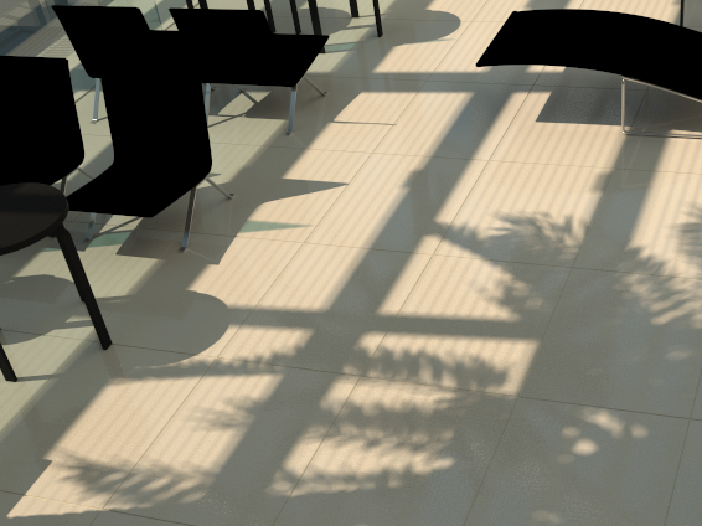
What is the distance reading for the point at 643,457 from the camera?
4632mm

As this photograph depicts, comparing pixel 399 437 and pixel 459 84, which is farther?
pixel 459 84

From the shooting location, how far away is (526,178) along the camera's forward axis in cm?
689

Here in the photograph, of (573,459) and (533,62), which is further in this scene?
(533,62)

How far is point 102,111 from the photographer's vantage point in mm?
8701

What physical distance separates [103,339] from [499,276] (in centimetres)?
217

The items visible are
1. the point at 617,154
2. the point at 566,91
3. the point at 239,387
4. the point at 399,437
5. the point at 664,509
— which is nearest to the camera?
the point at 664,509

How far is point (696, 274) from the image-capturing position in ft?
18.8

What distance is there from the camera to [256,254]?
6.59 m

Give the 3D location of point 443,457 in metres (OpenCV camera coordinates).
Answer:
(0.42, 0.88, 4.84)

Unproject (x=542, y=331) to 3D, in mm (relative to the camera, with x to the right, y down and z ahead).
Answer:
(984, 349, 5519)

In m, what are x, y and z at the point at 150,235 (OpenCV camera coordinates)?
(-1.23, -0.16, 6.98)

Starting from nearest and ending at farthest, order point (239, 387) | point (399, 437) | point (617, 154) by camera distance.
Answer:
point (399, 437), point (239, 387), point (617, 154)

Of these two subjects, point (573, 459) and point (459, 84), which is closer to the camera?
point (573, 459)

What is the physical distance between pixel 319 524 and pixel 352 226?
8.16 feet

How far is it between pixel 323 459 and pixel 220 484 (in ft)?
1.58

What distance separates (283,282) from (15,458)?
1778 mm

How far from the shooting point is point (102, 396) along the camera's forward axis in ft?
18.5

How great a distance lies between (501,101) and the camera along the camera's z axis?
7.86 m

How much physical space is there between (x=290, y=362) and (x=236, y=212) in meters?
1.70

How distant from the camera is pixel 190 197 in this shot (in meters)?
6.82

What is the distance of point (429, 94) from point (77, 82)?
2794 millimetres

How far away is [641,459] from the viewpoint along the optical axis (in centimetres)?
462
